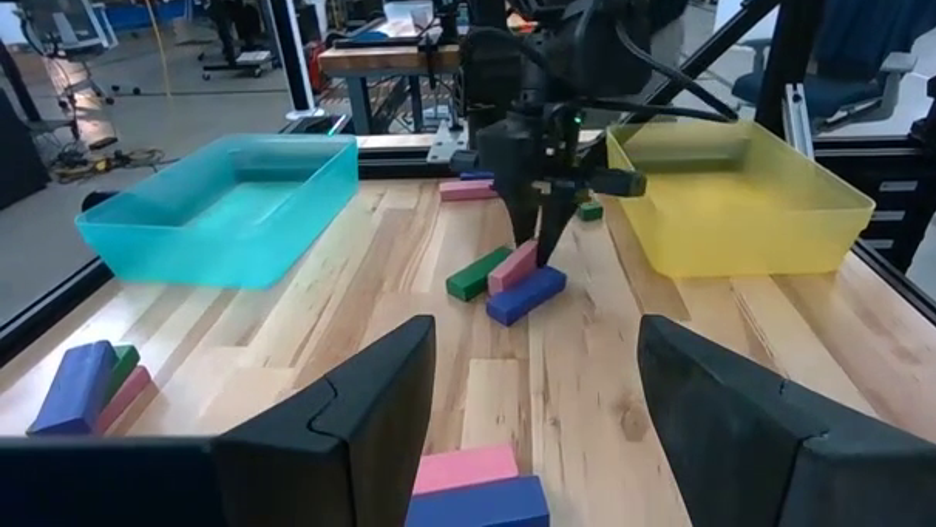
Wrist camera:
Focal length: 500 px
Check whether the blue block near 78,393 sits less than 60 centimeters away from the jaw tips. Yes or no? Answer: Yes
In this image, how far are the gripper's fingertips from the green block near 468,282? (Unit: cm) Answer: About 32.8 centimeters.
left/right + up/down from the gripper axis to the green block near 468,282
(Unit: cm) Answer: Move 3.6 centimeters left and 11.7 centimeters down.
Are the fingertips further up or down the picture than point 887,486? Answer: In the picture, the fingertips appear further up.
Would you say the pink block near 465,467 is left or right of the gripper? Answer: That's left.
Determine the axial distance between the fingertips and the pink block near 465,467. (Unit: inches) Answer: Approximately 4.9 inches.
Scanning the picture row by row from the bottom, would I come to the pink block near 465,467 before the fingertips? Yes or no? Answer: Yes.
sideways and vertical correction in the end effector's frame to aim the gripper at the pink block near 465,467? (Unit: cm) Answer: Move 2.9 centimeters left and 15.3 centimeters down.
